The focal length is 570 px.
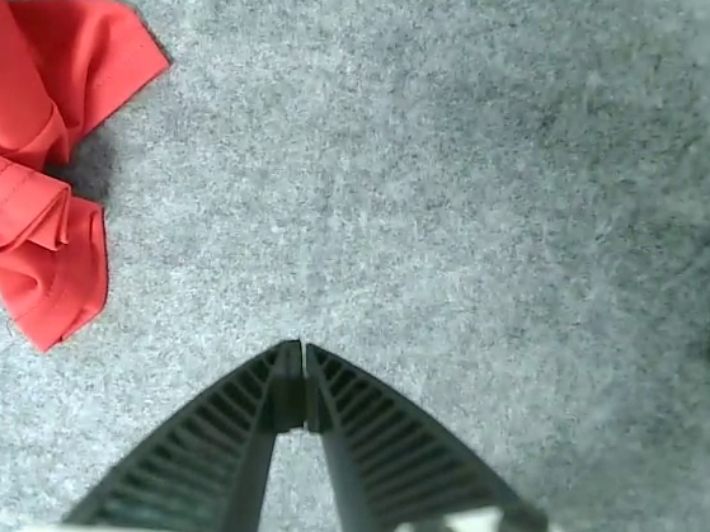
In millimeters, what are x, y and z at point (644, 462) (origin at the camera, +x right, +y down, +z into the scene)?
(126, 86, 256)

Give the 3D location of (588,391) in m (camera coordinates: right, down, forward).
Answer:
(0.099, 0.053, 0.249)

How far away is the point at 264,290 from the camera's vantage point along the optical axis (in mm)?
241

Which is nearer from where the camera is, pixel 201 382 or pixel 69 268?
pixel 69 268

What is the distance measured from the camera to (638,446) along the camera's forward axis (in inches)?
10.01

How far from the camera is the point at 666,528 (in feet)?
0.861

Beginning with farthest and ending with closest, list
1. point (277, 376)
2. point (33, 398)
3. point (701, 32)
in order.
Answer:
point (33, 398) → point (701, 32) → point (277, 376)

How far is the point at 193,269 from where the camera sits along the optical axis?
0.788ft

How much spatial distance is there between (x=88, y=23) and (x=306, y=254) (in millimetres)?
120

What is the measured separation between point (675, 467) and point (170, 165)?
0.824 ft

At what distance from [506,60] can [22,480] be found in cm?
28.0

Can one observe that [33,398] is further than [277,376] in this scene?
Yes

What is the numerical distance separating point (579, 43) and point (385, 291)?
121 mm

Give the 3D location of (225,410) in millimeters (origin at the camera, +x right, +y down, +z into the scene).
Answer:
(-24, 27, 105)

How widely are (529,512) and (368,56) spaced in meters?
0.183

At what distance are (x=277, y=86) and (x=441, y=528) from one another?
0.612ft

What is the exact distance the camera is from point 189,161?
23.1cm

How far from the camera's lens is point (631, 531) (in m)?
0.263

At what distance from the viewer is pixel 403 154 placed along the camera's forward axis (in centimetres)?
22.9

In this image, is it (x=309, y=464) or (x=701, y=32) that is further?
(x=309, y=464)

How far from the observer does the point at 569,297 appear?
0.241 m

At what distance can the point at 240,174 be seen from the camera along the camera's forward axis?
0.232 meters

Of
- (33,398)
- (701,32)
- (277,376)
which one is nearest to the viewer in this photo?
(277,376)
